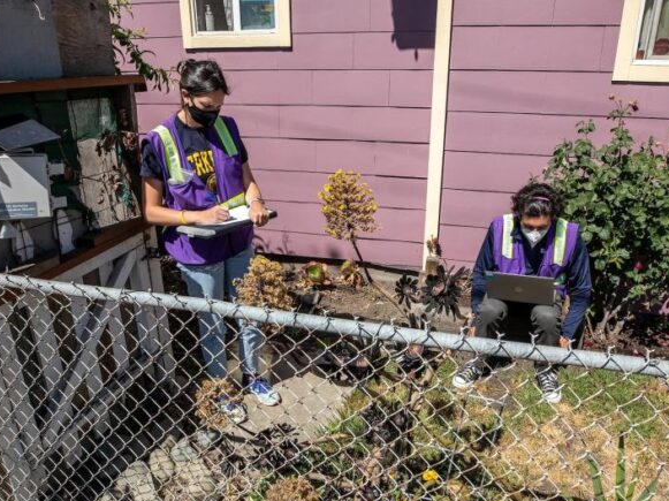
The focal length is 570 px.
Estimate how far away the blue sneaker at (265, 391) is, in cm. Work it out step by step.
Edges: (246, 377), (275, 405)
Real size parallel to the image plane ≈ 22.3 cm
Apparent size = sqrt((275 - 246)^2 + (405 - 377)^2) = 40 px
Depth = focal length * real size / apparent size = 570 * 22.3 / 40 = 317.8 cm
